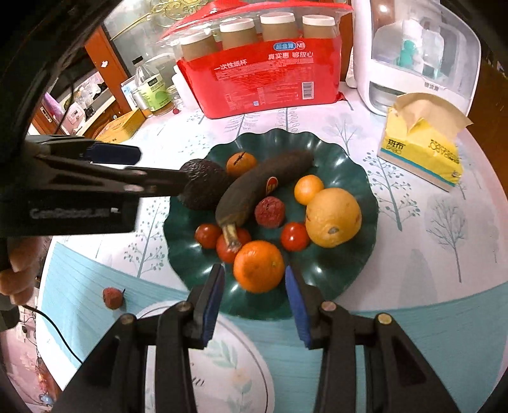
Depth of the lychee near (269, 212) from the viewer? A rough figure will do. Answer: 19 centimetres.
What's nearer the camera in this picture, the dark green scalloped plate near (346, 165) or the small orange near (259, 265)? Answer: The small orange.
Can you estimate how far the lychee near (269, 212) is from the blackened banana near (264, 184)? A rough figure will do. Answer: 3 centimetres.
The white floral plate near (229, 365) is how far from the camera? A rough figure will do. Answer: 15 centimetres.
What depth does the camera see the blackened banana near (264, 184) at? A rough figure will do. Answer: 20 centimetres.
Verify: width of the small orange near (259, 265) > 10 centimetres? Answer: No.
